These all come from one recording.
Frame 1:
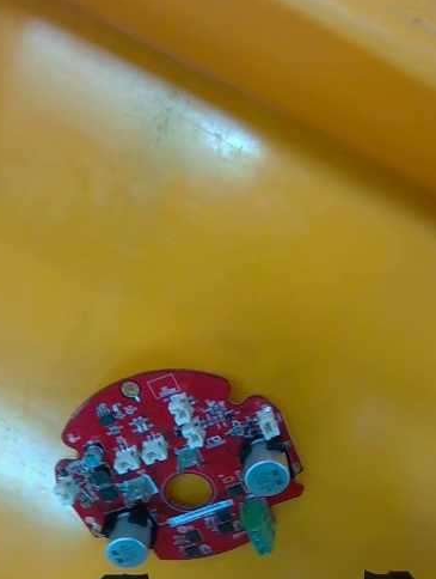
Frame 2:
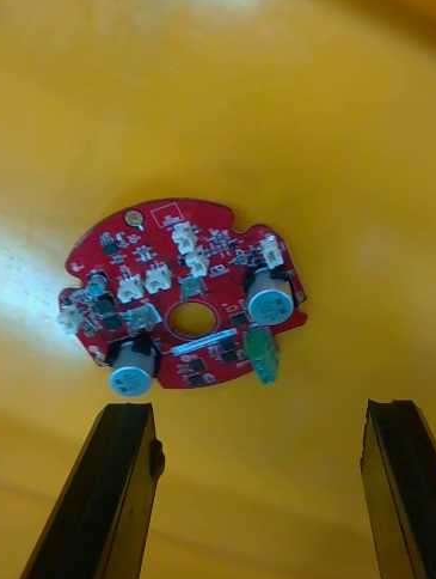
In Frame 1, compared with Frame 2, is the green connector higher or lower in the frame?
lower
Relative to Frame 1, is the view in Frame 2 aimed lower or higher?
lower
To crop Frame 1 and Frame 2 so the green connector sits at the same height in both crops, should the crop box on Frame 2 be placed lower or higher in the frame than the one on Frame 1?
higher
